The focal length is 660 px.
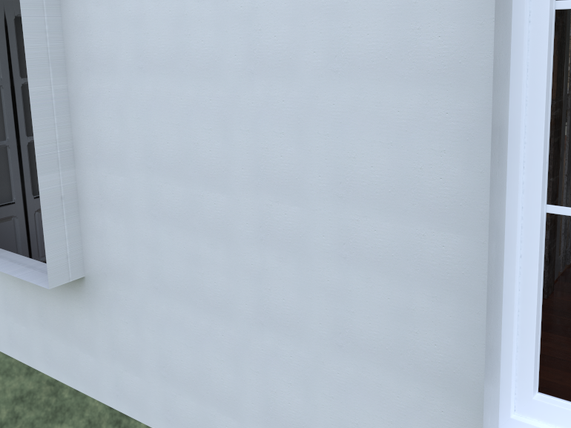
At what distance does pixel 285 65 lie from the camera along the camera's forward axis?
235cm

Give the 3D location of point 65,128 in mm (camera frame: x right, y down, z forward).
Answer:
(-1081, -420, 3224)

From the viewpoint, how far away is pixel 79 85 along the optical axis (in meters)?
3.13

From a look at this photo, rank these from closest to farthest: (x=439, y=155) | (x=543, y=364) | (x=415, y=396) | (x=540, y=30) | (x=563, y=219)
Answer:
(x=540, y=30), (x=439, y=155), (x=415, y=396), (x=543, y=364), (x=563, y=219)

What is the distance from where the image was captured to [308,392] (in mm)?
2662

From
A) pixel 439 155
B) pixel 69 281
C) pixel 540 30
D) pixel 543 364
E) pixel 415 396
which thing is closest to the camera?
pixel 540 30

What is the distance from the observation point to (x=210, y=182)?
8.97ft

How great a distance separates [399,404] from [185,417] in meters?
1.21

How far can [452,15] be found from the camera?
1.93 meters

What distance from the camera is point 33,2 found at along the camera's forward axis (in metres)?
2.98

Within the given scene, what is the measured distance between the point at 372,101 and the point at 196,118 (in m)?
0.85

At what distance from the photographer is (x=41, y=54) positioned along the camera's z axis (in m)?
3.06

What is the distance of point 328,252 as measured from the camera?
7.98 feet

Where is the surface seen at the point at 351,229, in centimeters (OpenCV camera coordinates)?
(23, 5, 235)

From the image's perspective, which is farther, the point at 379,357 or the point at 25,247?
the point at 25,247

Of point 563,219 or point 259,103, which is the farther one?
point 563,219

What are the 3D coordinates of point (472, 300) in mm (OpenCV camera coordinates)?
(596, 276, 2122)

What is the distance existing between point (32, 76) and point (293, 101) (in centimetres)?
140

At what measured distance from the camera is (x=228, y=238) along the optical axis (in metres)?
2.74

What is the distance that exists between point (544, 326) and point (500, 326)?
2.59m

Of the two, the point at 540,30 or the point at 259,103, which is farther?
the point at 259,103

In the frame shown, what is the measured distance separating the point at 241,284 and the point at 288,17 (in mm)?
1110

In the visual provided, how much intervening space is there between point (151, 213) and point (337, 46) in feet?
4.15
